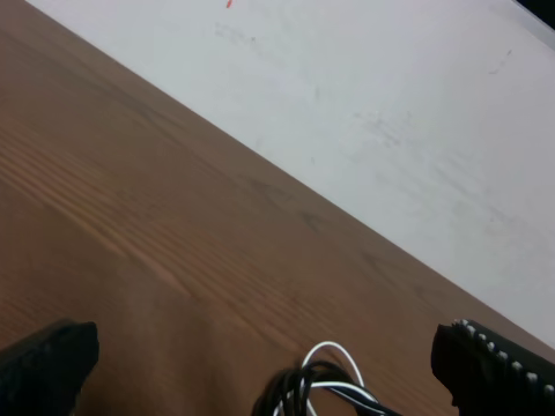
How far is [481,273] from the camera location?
640 millimetres

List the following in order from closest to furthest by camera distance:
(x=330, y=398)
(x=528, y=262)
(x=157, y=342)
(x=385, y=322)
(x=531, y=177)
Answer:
1. (x=157, y=342)
2. (x=330, y=398)
3. (x=385, y=322)
4. (x=531, y=177)
5. (x=528, y=262)

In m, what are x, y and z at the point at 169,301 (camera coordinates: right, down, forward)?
(-0.086, 0.074, 0.296)

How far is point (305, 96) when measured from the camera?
54.5 cm

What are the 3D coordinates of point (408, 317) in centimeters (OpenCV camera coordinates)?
(16.8, 14.0, 48.6)

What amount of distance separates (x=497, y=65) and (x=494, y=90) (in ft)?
0.107

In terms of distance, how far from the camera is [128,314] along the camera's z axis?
268 mm

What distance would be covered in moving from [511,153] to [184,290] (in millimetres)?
498

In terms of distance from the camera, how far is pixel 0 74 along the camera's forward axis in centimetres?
39.1

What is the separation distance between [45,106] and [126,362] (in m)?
0.299

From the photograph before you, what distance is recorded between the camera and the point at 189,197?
0.415 metres

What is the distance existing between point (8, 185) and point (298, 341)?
0.278 metres

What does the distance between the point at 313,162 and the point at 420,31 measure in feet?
0.743

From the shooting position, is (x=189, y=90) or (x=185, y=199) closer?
(x=185, y=199)

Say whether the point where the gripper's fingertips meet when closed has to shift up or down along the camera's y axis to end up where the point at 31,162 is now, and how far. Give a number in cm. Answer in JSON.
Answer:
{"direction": "up", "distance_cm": 7.4}

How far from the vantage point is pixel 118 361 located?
23.9cm

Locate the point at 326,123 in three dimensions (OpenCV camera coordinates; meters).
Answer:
(0.072, -0.126, 0.559)

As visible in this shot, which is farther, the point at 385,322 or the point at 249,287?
the point at 385,322

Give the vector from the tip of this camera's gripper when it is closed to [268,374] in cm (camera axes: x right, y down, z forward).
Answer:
(-0.4, 9.9, 20.2)

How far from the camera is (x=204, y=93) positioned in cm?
56.0

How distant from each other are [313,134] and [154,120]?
0.230m

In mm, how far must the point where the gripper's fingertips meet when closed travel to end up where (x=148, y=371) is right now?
186

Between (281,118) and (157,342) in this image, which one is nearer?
(157,342)

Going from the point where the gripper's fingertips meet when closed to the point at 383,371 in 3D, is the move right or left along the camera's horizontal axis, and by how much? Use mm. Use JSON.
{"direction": "right", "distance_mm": 109}

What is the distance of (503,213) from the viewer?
0.587 metres

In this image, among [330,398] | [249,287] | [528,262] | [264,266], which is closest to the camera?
[330,398]

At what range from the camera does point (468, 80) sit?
1.674 feet
